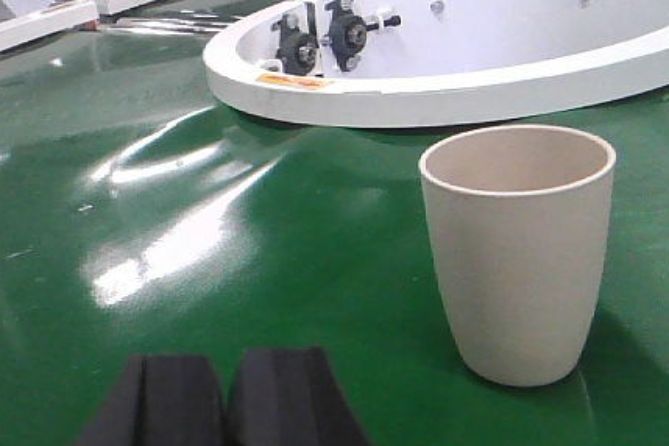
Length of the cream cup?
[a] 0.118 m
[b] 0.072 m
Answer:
a
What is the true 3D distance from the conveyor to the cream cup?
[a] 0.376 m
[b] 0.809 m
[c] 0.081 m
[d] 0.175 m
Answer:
a
